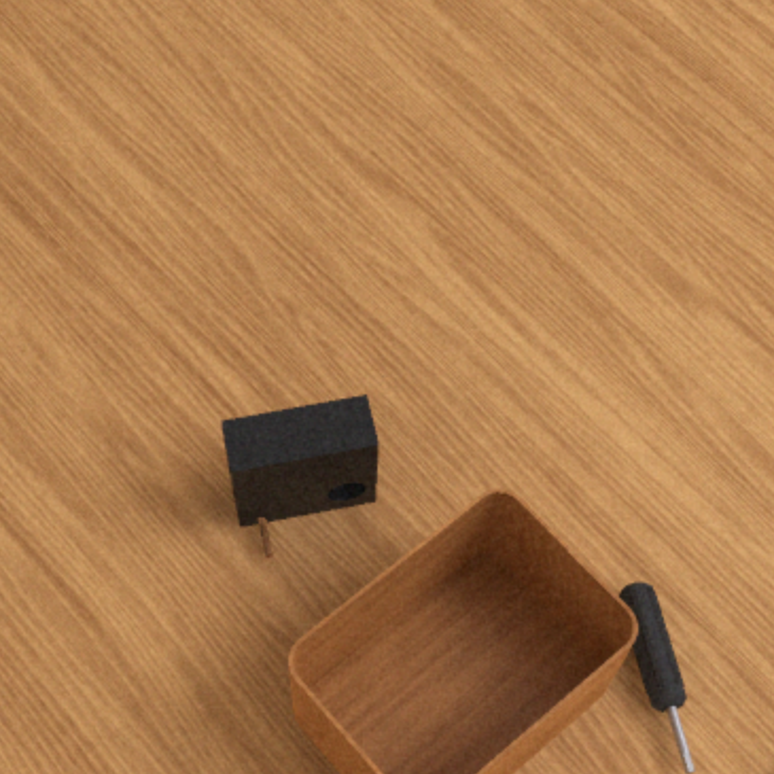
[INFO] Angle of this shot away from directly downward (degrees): 29°
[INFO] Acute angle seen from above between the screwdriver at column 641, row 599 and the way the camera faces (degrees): 15°
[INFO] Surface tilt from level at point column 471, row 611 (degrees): 0°
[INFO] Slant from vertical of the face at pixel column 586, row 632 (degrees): 1°
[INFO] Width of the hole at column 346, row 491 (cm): 2 centimeters
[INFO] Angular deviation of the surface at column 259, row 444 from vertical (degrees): 90°
